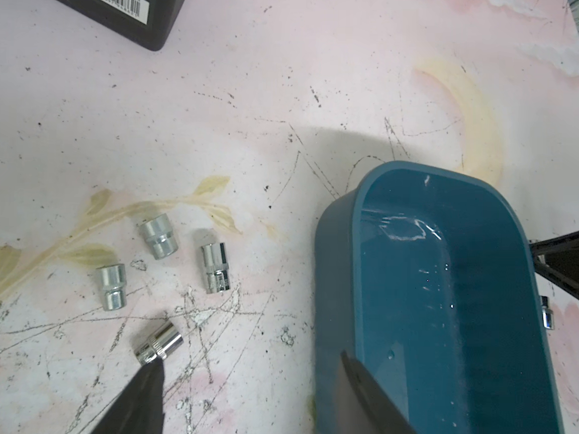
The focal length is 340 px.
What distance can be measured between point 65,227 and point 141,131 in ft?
0.25

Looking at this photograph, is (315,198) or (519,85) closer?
(315,198)

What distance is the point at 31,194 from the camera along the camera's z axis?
0.599 ft

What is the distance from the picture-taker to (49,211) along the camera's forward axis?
0.19 m

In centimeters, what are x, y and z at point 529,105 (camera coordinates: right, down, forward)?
(30.7, -13.7, 46.7)

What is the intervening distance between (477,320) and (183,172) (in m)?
0.25

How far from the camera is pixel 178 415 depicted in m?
0.20

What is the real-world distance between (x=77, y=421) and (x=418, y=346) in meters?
0.24

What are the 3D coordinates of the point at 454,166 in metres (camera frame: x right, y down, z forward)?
(0.168, -0.051, 0.370)

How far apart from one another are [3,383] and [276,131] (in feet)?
0.74

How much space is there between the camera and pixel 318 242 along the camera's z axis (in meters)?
0.26

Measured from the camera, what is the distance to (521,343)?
26.3cm

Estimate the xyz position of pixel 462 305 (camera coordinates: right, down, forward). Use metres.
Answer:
(0.140, 0.067, 0.305)

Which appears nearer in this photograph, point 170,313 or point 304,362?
point 170,313

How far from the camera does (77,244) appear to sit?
191 mm

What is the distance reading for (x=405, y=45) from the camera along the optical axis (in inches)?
14.68

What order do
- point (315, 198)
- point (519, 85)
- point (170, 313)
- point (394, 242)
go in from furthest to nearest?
point (519, 85)
point (394, 242)
point (315, 198)
point (170, 313)

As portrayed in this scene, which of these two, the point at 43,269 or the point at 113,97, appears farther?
the point at 113,97

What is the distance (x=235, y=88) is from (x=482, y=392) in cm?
28.7

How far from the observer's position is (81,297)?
0.616ft

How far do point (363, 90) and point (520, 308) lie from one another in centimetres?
20.8

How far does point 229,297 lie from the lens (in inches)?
9.09

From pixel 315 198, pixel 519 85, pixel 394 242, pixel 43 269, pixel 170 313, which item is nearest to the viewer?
pixel 43 269
